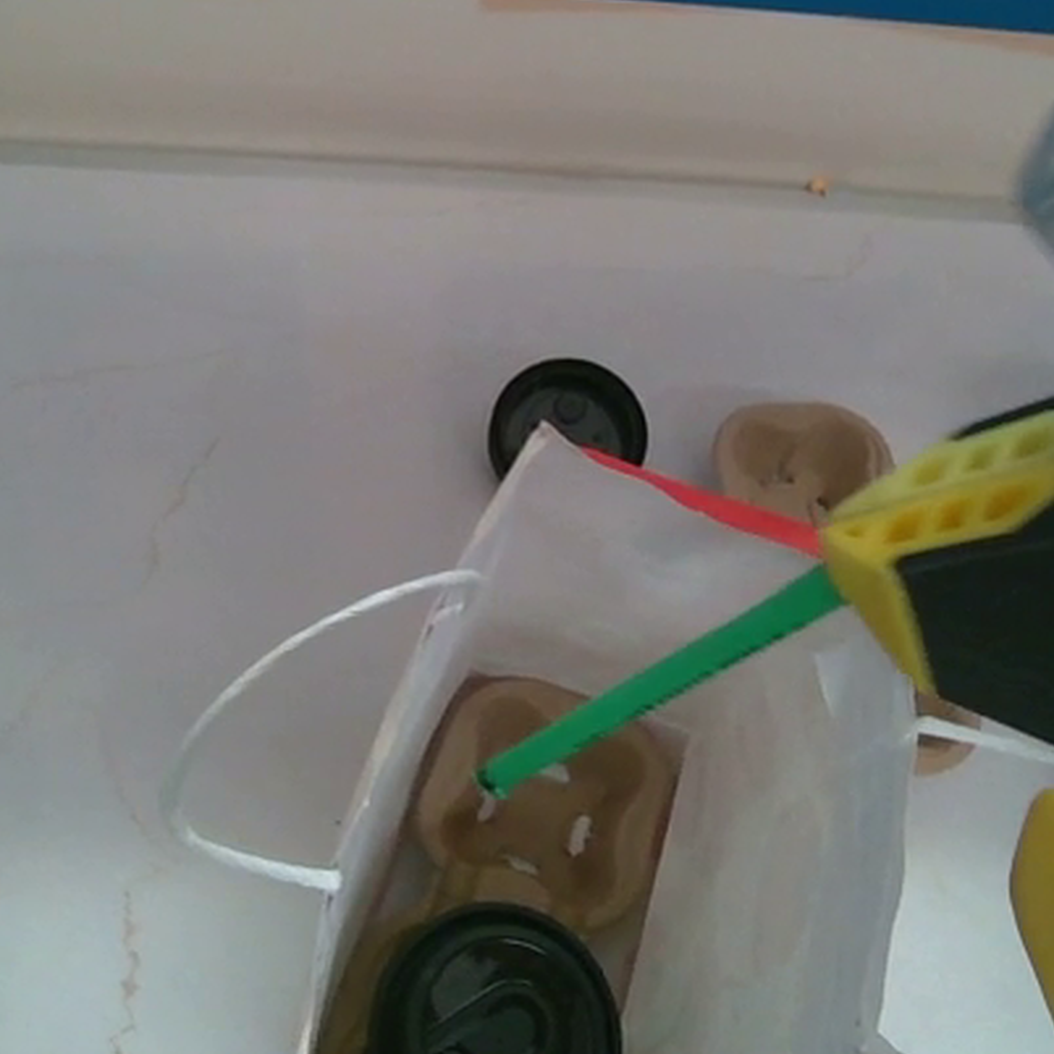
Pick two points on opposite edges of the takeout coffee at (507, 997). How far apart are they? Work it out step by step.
True span ≈ 8.4 cm
Edges: (373, 997), (612, 997)
Apparent span = 612 - 373 = 239 px
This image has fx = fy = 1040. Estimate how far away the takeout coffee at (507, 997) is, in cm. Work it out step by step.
Depth = focal length · true span / apparent span = 1040 · 8.4 / 239 = 36.6 cm
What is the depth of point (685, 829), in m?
0.440
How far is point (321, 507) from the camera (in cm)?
58.9
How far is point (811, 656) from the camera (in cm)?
33.9
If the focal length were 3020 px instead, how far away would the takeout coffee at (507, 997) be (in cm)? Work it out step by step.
Depth = focal length · true span / apparent span = 3020 · 8.4 / 239 = 106.1 cm
